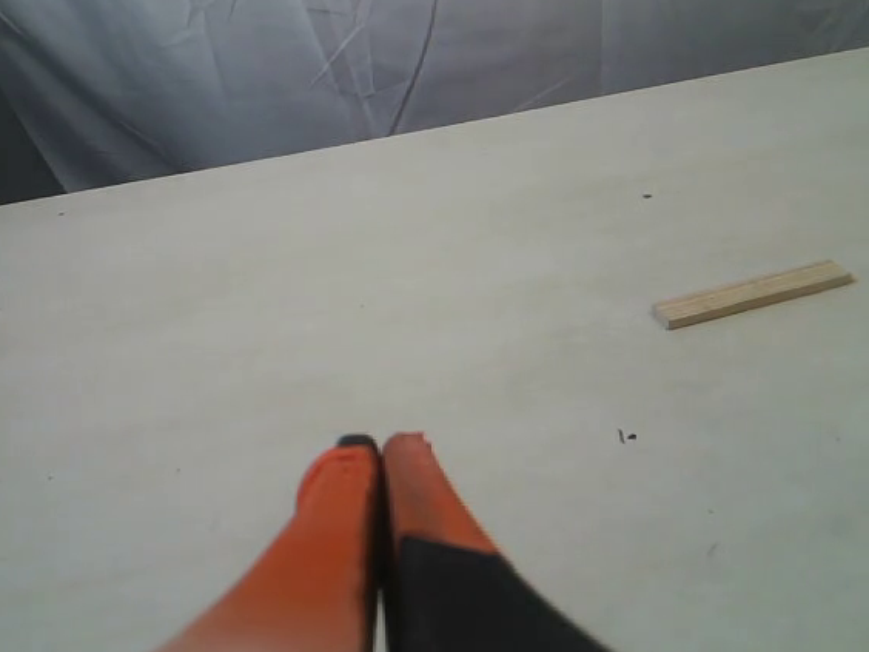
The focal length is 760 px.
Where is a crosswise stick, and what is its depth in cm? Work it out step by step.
Location: (752, 293)
Opposite edges: (655, 318), (846, 270)
Size in pixels = √((846 − 655)² + (318 − 270)²) = 197 px
Physical size ≈ 11.4 cm
Distance from the camera = focal length × physical size / size in pixels = 760 × 11.4 / 197 = 44.0 cm
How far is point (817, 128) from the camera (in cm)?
59.3
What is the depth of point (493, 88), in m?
0.813
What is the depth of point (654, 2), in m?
0.786
